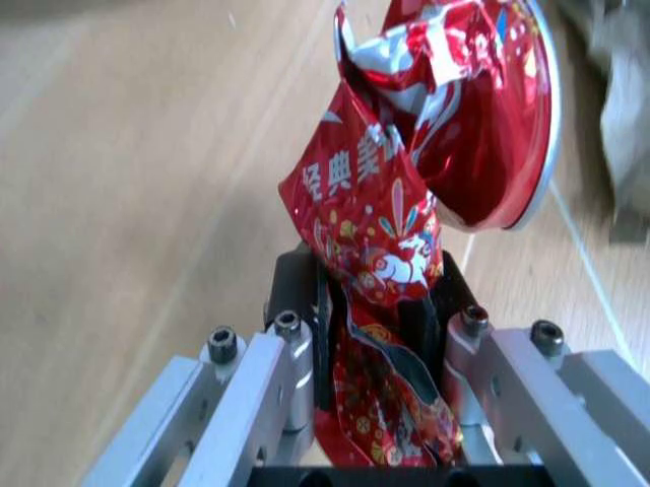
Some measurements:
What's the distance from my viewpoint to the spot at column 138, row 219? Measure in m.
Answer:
0.231 meters
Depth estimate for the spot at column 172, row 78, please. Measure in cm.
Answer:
25.3 centimeters
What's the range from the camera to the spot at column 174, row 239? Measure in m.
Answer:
0.231 meters
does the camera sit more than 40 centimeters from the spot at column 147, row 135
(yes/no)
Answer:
No
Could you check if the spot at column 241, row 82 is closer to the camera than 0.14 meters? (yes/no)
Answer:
No
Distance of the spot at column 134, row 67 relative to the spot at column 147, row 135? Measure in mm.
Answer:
44 millimeters
